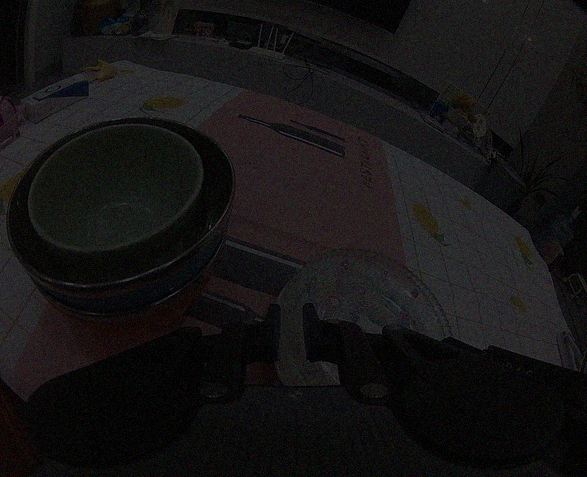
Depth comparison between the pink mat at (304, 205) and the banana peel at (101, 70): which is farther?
Given the pink mat at (304, 205) and the banana peel at (101, 70), the farther one from the lens is the banana peel.
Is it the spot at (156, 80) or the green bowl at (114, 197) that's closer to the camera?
In this photo, of the spot at (156, 80) and the green bowl at (114, 197), the one closer to the camera is the green bowl at (114, 197).
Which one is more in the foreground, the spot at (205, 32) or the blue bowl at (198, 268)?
Out of the spot at (205, 32) and the blue bowl at (198, 268), closest to the camera is the blue bowl at (198, 268).
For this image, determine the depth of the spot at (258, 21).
The estimated depth of the spot at (258, 21) from the camera is 119.1 centimetres.
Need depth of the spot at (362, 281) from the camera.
From the lens, the spot at (362, 281) is about 20.7 centimetres away.
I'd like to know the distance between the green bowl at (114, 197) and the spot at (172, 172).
distance from the green bowl at (114, 197) to the spot at (172, 172) is roughly 4.6 centimetres
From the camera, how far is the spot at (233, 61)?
The range from the camera to the spot at (233, 61) is 118.7 centimetres.
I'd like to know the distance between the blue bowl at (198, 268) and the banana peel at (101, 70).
The distance from the blue bowl at (198, 268) to the banana peel at (101, 70) is 54.5 centimetres.
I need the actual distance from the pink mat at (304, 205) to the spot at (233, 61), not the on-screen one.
The direct distance between the pink mat at (304, 205) and the spot at (233, 61) works out to 133.6 centimetres.
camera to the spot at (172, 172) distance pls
From the viewpoint of this photo, the spot at (172, 172) is 14.1 centimetres away.
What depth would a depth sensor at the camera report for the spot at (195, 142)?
By my estimate, the spot at (195, 142) is 14.2 centimetres from the camera.
